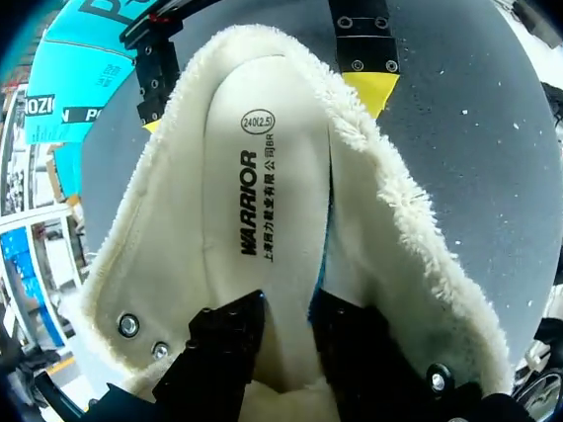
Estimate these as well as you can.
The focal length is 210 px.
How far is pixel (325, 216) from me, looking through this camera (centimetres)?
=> 8.6 cm
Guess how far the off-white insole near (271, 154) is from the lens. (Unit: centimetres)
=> 8.9 cm
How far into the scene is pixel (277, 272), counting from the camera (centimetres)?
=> 9.3 cm
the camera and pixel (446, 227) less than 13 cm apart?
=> yes
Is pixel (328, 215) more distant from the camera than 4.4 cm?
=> yes
